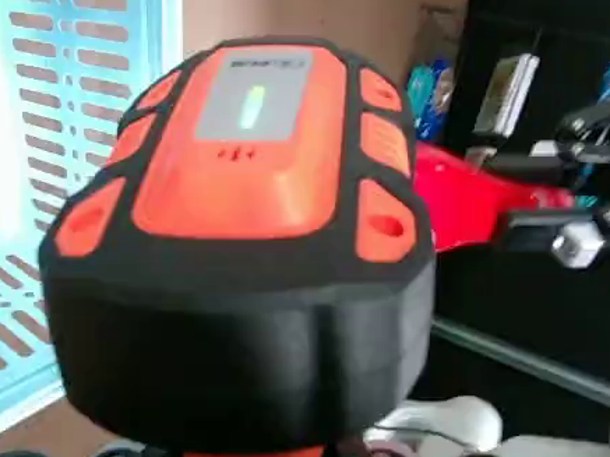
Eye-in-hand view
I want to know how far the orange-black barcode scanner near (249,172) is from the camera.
8.3 cm.
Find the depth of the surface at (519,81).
102.3 cm.
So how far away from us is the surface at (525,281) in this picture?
136.0 cm.
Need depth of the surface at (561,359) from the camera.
135.2 cm.
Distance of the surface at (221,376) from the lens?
7.1 cm.
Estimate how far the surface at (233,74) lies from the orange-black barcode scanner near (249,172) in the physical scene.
3.8 cm.
